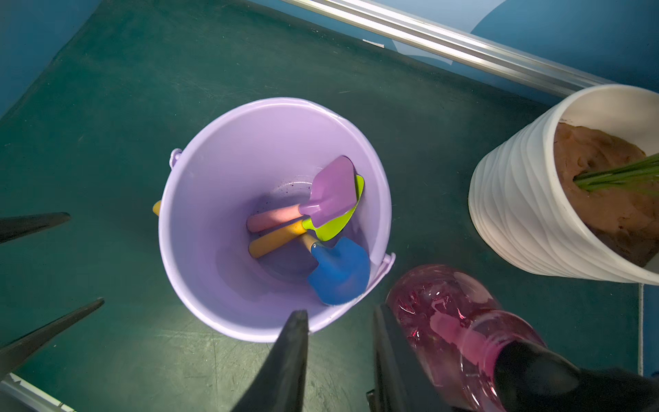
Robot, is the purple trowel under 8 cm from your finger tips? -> No
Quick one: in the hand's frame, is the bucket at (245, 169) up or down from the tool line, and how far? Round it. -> The up/down move of the end effector in its own frame that lines it up with the bucket at (245, 169) is 2 cm down.
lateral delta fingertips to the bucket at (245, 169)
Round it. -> The off-center distance of the bucket at (245, 169) from the gripper centerline is 11 cm to the left.
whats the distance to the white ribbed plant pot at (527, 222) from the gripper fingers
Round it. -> Distance from the claw tips to the white ribbed plant pot is estimated at 29 cm.
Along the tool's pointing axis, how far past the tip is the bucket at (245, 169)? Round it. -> In the pointing direction, the distance still to close between the jaws and the bucket at (245, 169) is 22 cm.
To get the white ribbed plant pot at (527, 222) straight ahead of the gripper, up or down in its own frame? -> In the gripper frame, the vertical direction toward the white ribbed plant pot at (527, 222) is down.
